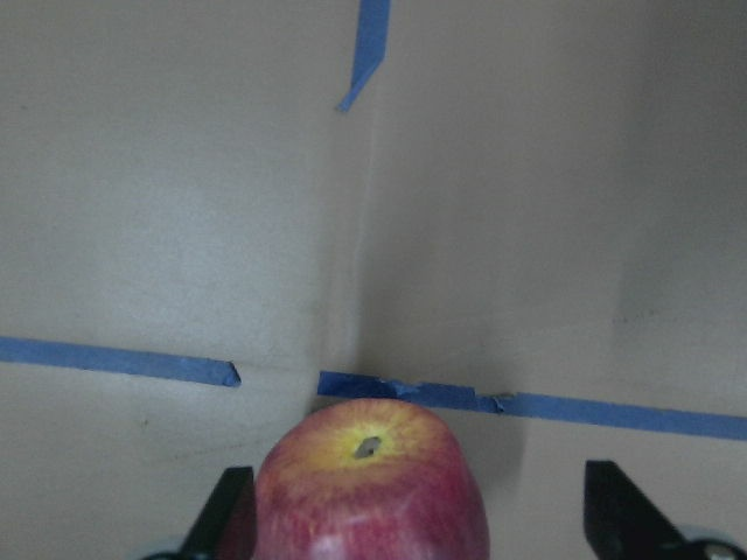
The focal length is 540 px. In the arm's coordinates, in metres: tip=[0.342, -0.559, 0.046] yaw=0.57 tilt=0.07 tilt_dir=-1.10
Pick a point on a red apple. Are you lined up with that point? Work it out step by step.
Red apple: at (369, 481)
Going straight down, the gripper lands at: (415, 475)
Gap right in the image ≈ -0.014 m
Gap up in the image ≈ 0.003 m
Image right, in the arm's axes = (cos(yaw), sin(yaw)) = (cos(0.57), sin(0.57)) = (0.842, 0.540)
Image up, in the arm's axes = (-sin(yaw), cos(yaw)) = (-0.540, 0.842)
Move = gap right * image right + gap up * image up = -0.014 * (0.842, 0.540) + 0.003 * (-0.540, 0.842) = (-0.013, -0.005) m
Goal = tip + move = (0.342, -0.559) + (-0.013, -0.005) = (0.329, -0.564) m
Length of the move = sqrt((-0.013)^2 + (-0.005)^2) = 0.014 m
Lined up (within 0.02 m)? 0.014 < 0.02, so yes
